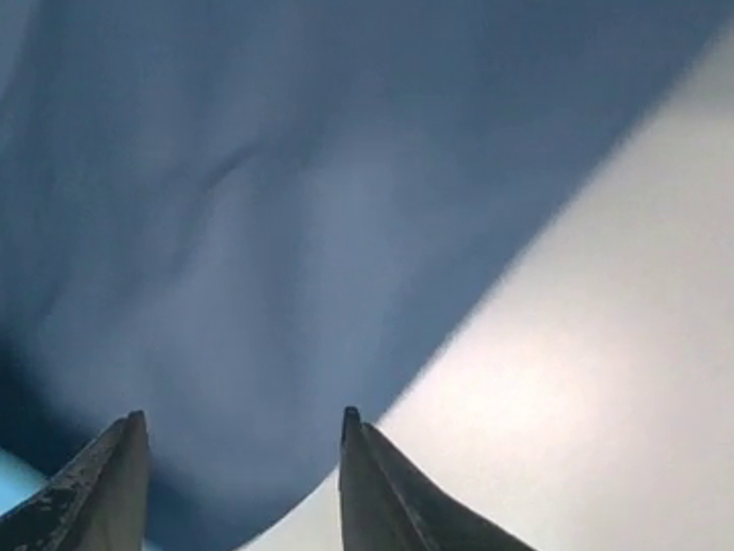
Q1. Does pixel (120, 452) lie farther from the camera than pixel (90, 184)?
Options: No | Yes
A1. No

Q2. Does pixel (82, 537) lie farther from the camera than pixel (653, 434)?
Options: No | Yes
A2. No

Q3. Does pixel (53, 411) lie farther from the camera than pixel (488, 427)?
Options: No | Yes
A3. Yes

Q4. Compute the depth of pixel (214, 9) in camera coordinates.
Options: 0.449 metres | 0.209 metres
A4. 0.209 metres

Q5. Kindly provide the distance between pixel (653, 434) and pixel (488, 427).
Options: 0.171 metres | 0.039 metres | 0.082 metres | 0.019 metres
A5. 0.039 metres

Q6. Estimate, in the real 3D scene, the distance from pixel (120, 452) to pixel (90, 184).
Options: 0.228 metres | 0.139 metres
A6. 0.139 metres

